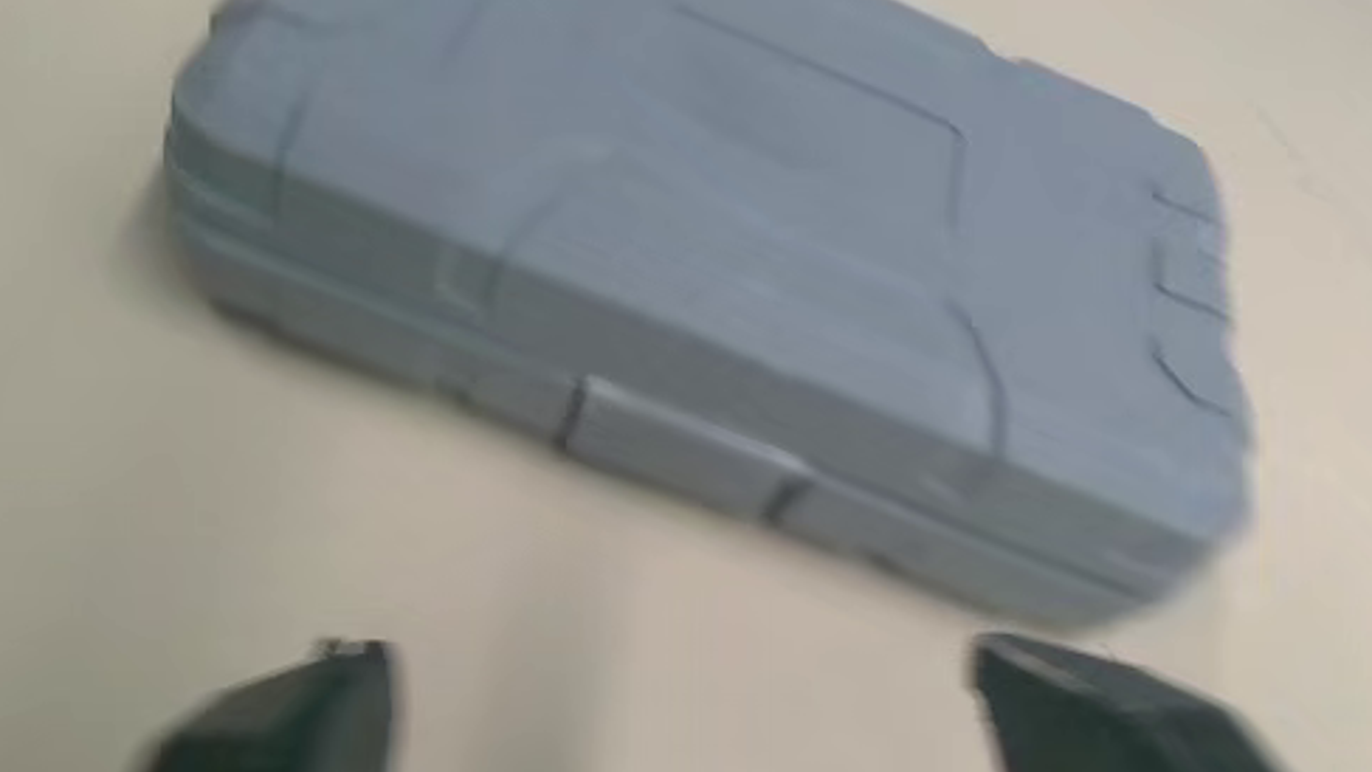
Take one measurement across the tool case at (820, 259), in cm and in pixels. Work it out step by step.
Physical size ≈ 20.1 cm
Endpoints: (220, 9), (1247, 438)
Size in pixels = √((1247 - 220)² + (438 - 9)²) = 1113 px
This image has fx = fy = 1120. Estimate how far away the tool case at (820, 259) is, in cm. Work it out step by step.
Distance = focal length × physical size / size in pixels = 1120 × 20.1 / 1113 = 20.2 cm
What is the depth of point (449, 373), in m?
0.200
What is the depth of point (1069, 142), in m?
0.242
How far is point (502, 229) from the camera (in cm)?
18.2
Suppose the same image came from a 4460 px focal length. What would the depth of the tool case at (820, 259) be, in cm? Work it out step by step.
Distance = focal length × physical size / size in pixels = 4460 × 20.1 / 1113 = 80.5 cm
